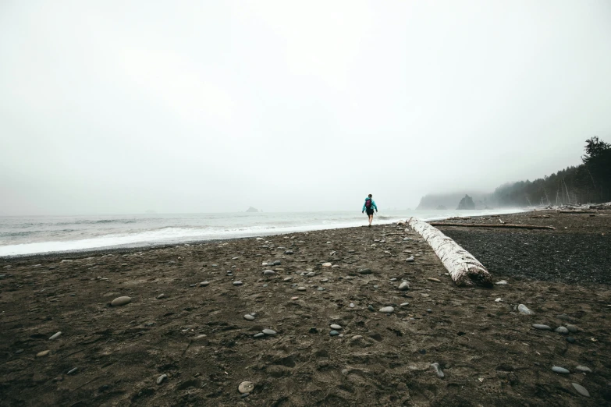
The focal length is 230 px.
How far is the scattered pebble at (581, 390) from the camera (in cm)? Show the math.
Opposite edges: (571, 383), (590, 396)
Physical size ≈ 19.9 cm
Size in pixels = √((590 - 571)² + (396 - 383)²) = 23 px
Depth = focal length · physical size / size in pixels = 230 · 19.9 / 23 = 199.0 cm
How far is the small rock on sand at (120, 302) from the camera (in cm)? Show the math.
Opposite edges: (109, 303), (131, 299)
Physical size ≈ 41.7 cm
Size in pixels = √((131 - 109)² + (303 - 299)²) = 22 px
Depth = focal length · physical size / size in pixels = 230 · 41.7 / 22 = 436.0 cm
